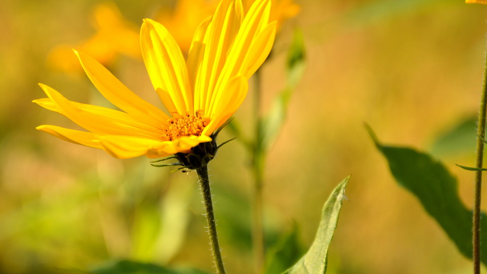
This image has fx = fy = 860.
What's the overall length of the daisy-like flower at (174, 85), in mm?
68 millimetres
